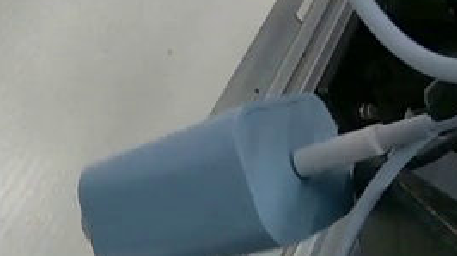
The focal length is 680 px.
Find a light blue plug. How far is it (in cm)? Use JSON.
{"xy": [210, 191], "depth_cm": 12.1}
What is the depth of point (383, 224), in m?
0.129
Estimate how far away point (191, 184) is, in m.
0.123
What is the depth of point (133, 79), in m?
0.360
